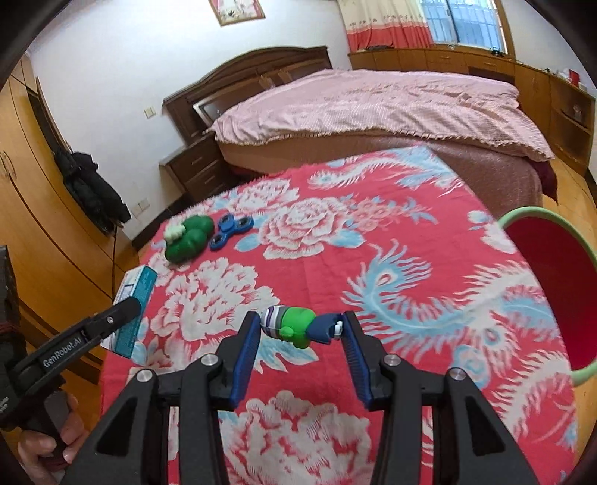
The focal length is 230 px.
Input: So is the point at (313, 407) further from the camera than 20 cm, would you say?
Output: No
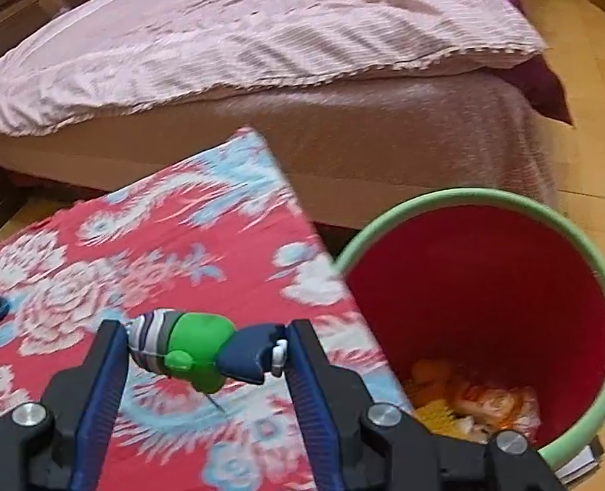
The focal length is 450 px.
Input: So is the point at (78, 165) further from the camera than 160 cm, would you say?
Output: No
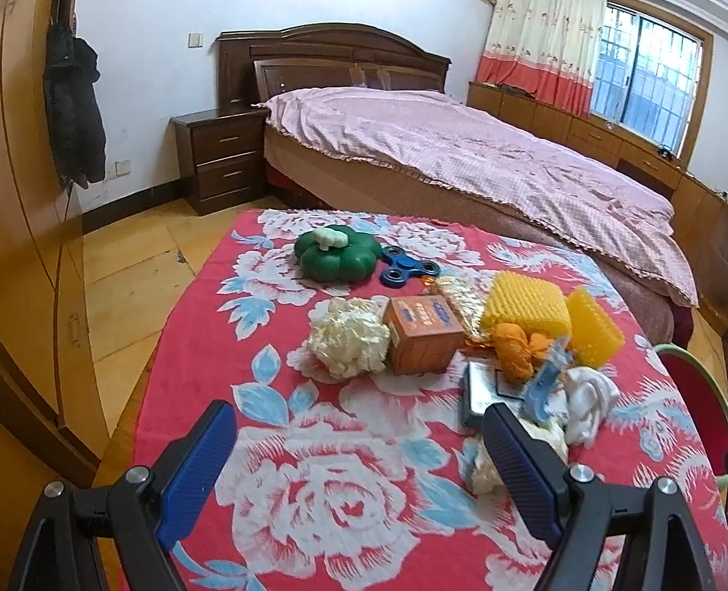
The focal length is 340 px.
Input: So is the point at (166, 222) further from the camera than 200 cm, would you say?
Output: No
